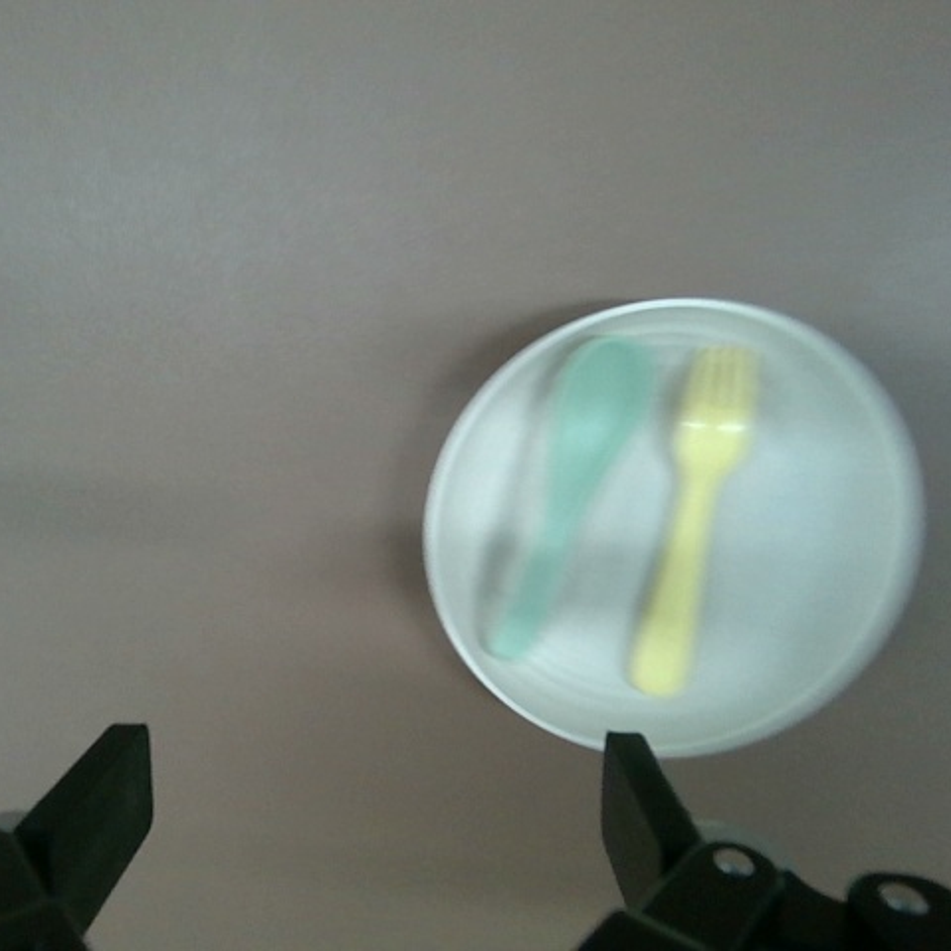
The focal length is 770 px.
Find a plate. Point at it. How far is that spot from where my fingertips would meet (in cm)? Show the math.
Where the fingertips would meet: at (378, 774), depth ≈ 16.4 cm
Plate: at (819, 516), depth ≈ 33.3 cm
Forward = object depth - fingertip depth = 33.3 - 16.4 = 16.9 cm
Right of the fingertips ≈ 18.2 cm
Down from the fingertips ≈ -4.8 cm
Straight-line distance = sqrt(forward^2 + right^2 + down^2) = sqrt(16.9^2 + 18.2^2 + (-4.8)^2) = 25.3 cm
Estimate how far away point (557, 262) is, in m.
0.318
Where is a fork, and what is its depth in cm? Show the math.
Position in the image: (718, 407)
Edges: (661, 696), (728, 348)
Apparent size = sqrt((728 - 661)^2 + (696 - 348)^2) = 354 px
Physical size ≈ 15.8 cm
Distance = focal length * physical size / apparent size = 770 * 15.8 / 354 = 34.4 cm
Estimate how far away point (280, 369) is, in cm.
33.3
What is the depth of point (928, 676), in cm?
34.9
